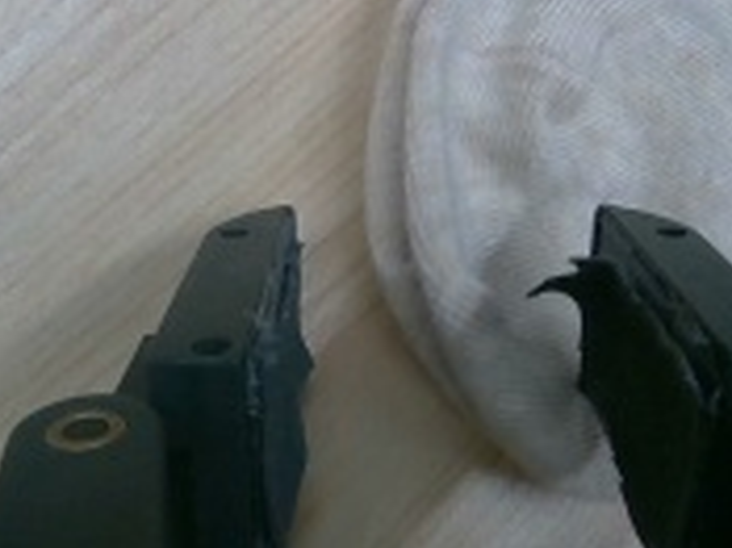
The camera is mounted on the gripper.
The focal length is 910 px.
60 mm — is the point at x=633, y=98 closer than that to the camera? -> no
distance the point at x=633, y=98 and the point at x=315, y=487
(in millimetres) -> Estimated: 63 mm.
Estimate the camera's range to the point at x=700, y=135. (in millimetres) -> It's 120 mm away.
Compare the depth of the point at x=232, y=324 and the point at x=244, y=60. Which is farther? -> The point at x=244, y=60 is the more distant one.
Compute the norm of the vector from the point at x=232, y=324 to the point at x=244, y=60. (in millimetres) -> It comes to 48 mm.
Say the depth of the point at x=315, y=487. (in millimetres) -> About 109 mm from the camera.
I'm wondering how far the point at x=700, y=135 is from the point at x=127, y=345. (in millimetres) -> Looks like 78 mm.
